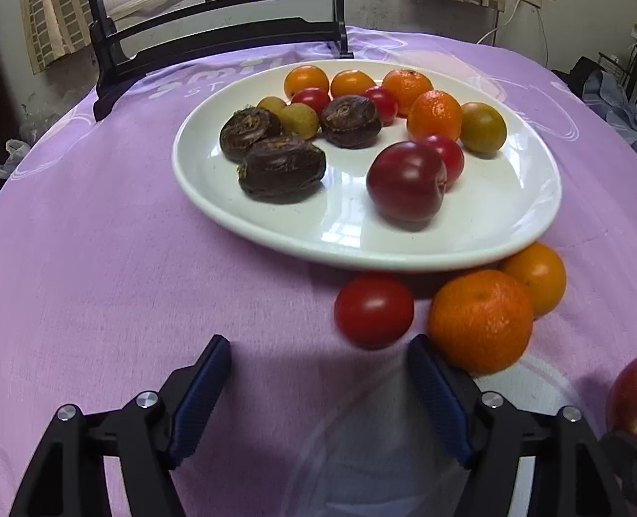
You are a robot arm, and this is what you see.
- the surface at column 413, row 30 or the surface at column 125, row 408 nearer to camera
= surface at column 125, row 408
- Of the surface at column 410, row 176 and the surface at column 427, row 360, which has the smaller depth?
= surface at column 427, row 360
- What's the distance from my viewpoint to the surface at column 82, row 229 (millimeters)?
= 167
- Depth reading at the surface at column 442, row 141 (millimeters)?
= 150
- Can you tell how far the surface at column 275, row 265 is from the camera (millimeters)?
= 146
